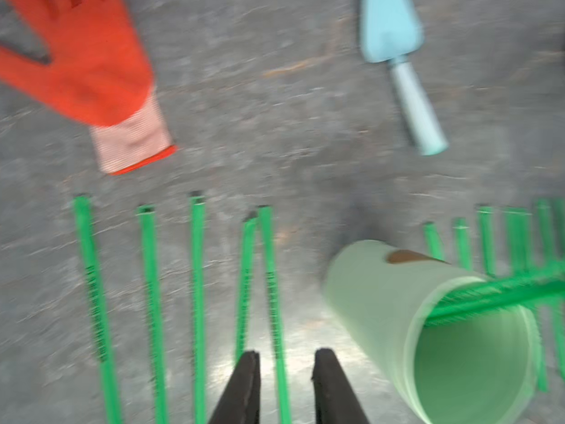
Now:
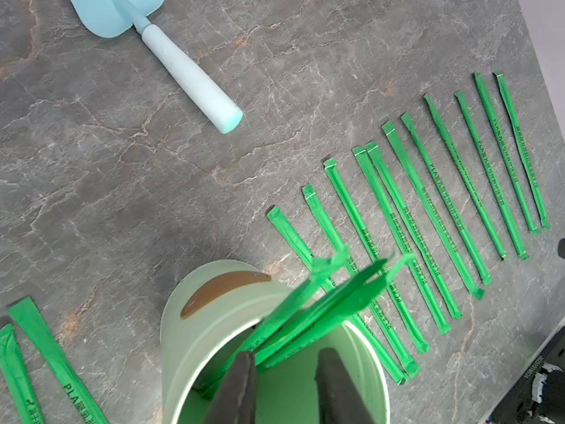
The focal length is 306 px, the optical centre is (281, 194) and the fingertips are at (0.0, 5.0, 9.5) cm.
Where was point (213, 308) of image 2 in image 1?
[420, 265]
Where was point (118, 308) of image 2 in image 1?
[312, 240]
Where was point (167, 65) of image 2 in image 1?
[404, 93]
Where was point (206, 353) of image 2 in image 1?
[430, 290]
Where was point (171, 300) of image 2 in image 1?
[348, 252]
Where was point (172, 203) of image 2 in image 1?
[366, 188]
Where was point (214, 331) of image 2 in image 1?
[434, 277]
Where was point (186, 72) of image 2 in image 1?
[417, 103]
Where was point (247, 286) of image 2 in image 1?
[443, 263]
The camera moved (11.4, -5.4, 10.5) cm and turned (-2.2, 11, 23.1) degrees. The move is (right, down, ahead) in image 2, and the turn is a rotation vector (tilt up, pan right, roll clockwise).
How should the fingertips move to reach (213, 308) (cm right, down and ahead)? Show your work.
In image 1: (420, 265)
Lens distortion: small
Corrected for the turn = (420, 265) rotated by (2.2, -11, -23.1) degrees = (368, 204)
Parallax in x = 368 − 213 = 155 px
Pixels from centre = 368 − 281 = 87 px
Depth = (focal length × move right − pixels from centre × move ahead) ÷ parallax = (306 × 11.4 − 87 × 10.5) ÷ 155 = (3488.4 − 913.5) ÷ 155 = 2574.9 ÷ 155 = 16.6 cm
Right of the camera ≈ -3.7 cm
Down from the camera ≈ 5.8 cm
Offset = (right, down, depth) − fingertips = (-3.7, 5.8, 16.6) − (0.0, 5.0, 9.5) = (-3.7, 0.8, 7.1) cm
Between the fingers? no
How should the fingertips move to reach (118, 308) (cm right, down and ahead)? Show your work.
In image 1: (312, 240)
Lens distortion: small
Corrected for the turn = (312, 240) rotated by (2.2, -11, -23.1) degrees = (268, 224)
Parallax in x = 268 − 118 = 150 px
Pixels from centre = 268 − 281 = -13 px
Depth = (focal length × move right − pixels from centre × move ahead) ÷ parallax = (306 × 11.4 − (-13) × 10.5) ÷ 150 = (3488.4 − (-136.5)) ÷ 150 = 3624.9 ÷ 150 = 24.2 cm
Right of the camera ≈ -12.9 cm
Down from the camera ≈ 8.4 cm
Offset = (right, down, depth) − fingertips = (-12.9, 8.4, 24.2) − (0.0, 5.0, 9.5) = (-12.9, 3.4, 14.7) cm
Between the fingers? no
